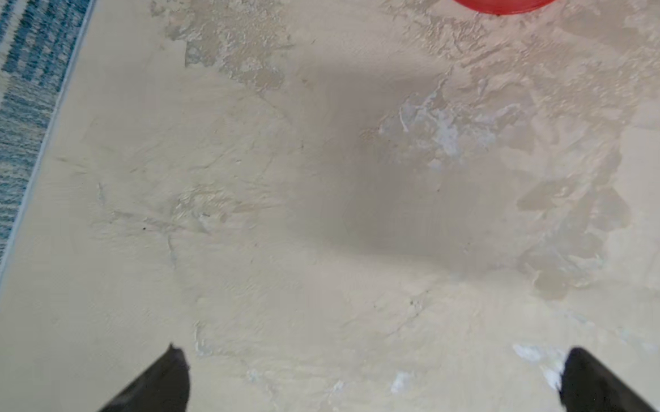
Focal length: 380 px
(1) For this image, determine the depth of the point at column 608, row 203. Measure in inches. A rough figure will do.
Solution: 7 in from the camera.
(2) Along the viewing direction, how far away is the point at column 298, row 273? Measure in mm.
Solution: It's roughly 212 mm from the lens.
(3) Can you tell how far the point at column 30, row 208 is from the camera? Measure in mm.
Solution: Somewhere near 272 mm.
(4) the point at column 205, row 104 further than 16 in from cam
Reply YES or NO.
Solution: NO.
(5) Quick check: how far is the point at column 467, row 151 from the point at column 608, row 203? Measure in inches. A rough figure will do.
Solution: My estimate is 3 in.
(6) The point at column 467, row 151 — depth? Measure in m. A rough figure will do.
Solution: Approximately 0.19 m.
